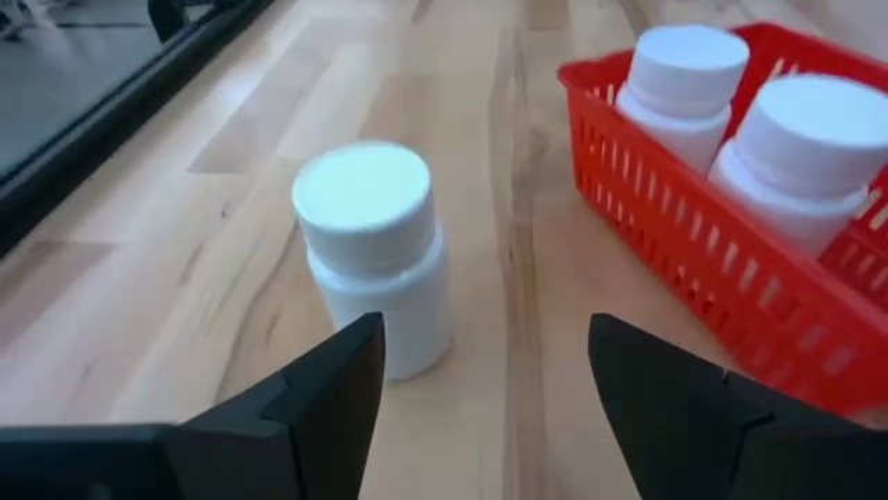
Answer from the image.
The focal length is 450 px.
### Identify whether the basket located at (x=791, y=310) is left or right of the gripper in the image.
right

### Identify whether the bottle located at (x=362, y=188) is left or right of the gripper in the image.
left

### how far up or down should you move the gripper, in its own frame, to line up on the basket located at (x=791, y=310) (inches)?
0.1 up

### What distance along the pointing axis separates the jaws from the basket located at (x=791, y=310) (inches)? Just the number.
0.2

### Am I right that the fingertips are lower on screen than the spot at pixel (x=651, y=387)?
no

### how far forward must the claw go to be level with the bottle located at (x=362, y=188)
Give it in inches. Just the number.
0.6

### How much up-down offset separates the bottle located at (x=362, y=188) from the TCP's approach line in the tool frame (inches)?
1.3 up

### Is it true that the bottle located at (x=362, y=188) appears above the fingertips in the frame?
yes

